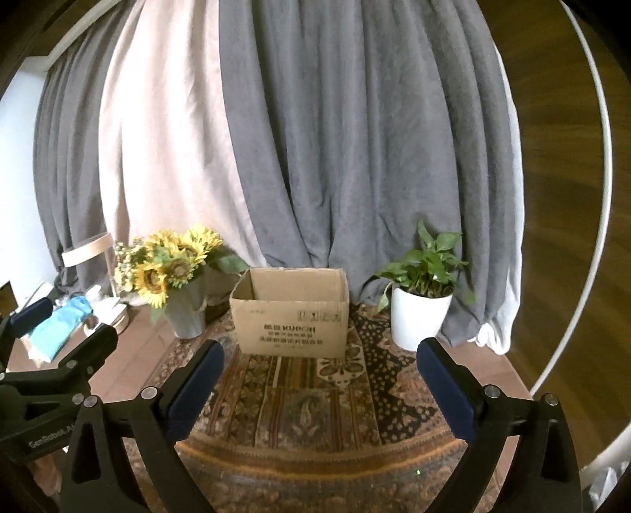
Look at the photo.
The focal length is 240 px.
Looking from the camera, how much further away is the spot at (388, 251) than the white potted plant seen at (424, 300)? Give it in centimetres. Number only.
20.9
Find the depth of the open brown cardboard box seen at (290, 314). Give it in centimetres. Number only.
44.3
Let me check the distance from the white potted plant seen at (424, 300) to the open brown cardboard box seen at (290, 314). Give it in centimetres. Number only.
25.5
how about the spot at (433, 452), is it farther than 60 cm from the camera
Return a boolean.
false
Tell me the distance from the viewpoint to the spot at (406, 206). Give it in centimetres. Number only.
50.6
